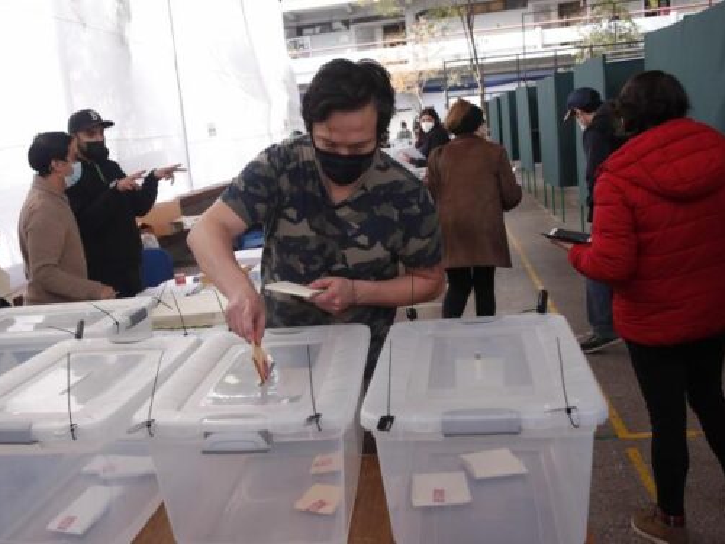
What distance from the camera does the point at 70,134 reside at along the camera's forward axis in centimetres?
365

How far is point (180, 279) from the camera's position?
3748 mm

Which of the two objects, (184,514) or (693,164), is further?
(693,164)

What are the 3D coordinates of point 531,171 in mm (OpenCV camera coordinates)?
(2940, -1755, 13000)

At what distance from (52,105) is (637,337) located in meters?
5.06

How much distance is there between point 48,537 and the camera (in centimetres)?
137

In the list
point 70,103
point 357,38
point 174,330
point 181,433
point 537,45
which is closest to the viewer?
point 181,433

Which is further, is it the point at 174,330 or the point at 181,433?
the point at 174,330

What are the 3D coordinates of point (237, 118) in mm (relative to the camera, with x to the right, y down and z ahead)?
(-1890, -2313, 10758)

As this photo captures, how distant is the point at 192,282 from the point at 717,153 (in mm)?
2456

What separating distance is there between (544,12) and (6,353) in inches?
1280

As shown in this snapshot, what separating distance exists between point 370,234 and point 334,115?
0.29 metres

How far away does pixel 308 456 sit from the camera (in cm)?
125

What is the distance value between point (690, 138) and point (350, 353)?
1418mm

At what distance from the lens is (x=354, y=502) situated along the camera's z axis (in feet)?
4.74

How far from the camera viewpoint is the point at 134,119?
7304mm

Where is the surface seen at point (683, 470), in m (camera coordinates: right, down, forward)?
(1.06, 0.66, 2.50)

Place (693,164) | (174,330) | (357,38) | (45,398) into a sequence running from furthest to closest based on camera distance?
(357,38)
(174,330)
(693,164)
(45,398)

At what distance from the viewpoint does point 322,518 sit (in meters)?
1.32

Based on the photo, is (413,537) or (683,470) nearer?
(413,537)

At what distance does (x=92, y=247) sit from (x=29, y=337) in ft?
5.75

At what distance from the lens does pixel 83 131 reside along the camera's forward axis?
3799 millimetres

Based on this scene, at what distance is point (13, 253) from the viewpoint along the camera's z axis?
528cm
